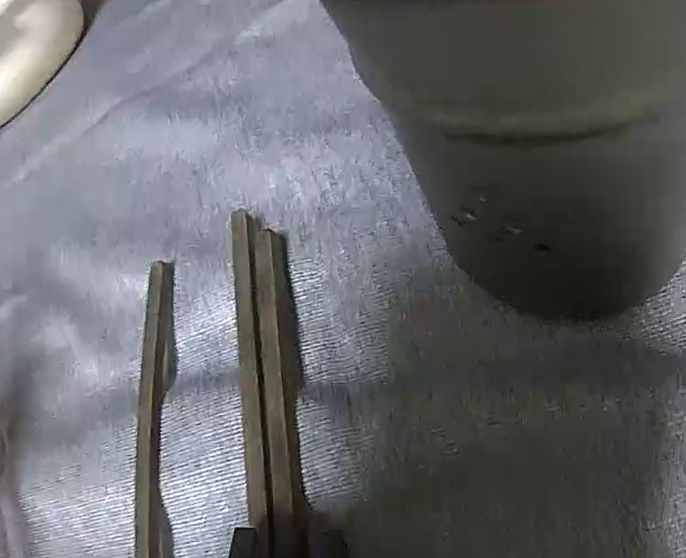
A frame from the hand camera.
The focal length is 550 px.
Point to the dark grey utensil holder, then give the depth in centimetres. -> (551, 82), 7.0 cm
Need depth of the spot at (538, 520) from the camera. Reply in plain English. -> Depth: 11.1 cm.
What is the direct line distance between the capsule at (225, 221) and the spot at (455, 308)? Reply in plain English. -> I can't tell, because I don't see any capsule.
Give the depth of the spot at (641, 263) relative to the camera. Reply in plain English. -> Maybe 11.0 cm.
